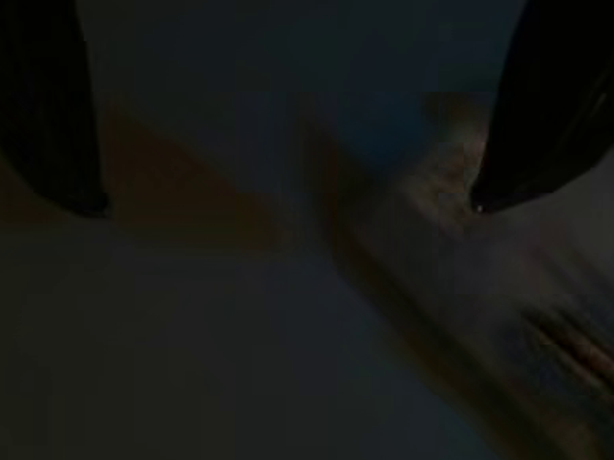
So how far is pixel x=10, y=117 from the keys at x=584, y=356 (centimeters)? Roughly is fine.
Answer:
roughly 11 centimeters
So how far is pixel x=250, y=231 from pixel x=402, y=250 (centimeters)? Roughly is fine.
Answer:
roughly 3 centimeters
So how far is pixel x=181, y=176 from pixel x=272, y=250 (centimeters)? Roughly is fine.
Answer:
roughly 2 centimeters
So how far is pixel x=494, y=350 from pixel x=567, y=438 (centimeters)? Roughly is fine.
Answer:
roughly 2 centimeters
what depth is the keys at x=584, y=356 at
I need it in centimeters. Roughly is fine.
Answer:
About 13 centimeters.
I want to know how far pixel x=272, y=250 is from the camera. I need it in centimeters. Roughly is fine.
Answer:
It's roughly 12 centimeters from the lens.
